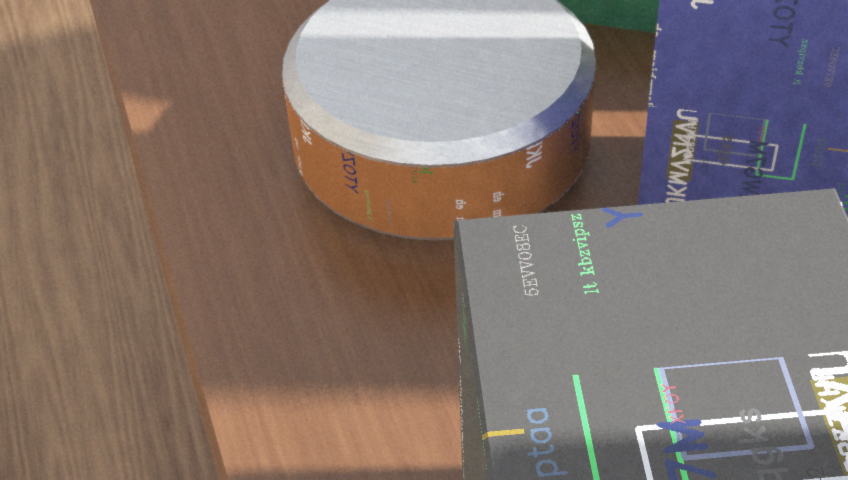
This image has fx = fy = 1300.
(1) Estimate how far from the lens the can near (439, 109) is. Spell it out.
Solution: Thirty-three centimetres.
(2) Between pixel (143, 290) and pixel (726, 103), which is at greater depth?
Solution: Pixel (143, 290).
(3) What's the distance between pixel (236, 45) and the can near (439, 109)? Spell it out.
Solution: Eleven centimetres.
(4) Taking depth into account, what's the distance between pixel (513, 433) and pixel (321, 121)? Spell it out.
Solution: Fifteen centimetres.
(5) Pixel (45, 15) is further than pixel (236, 45) by how much? Spell it out.
Solution: One hundred thirteen centimetres.
